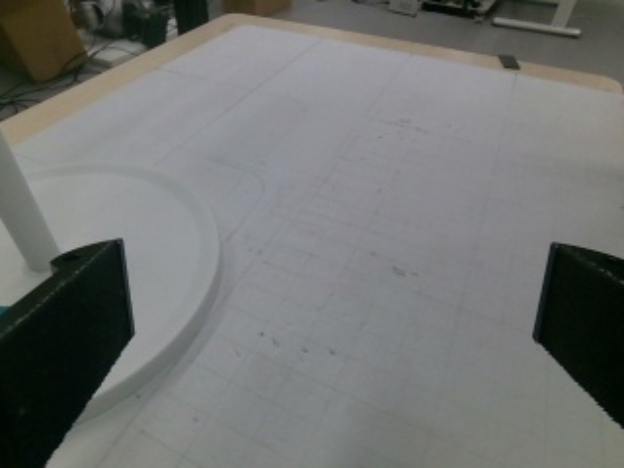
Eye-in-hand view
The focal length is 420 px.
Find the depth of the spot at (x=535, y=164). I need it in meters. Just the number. 0.37
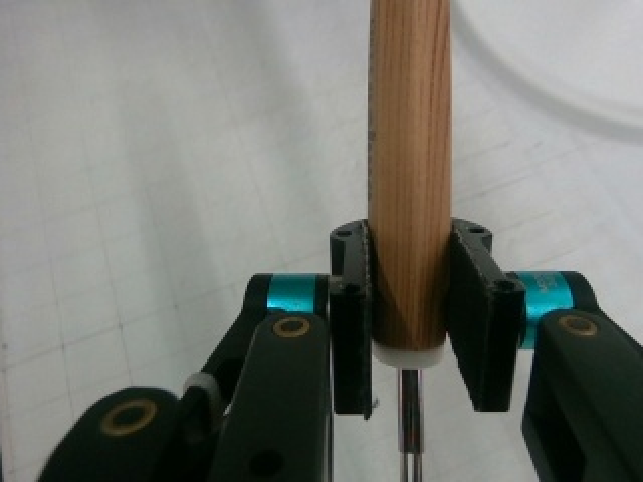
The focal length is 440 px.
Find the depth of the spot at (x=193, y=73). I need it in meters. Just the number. 0.23
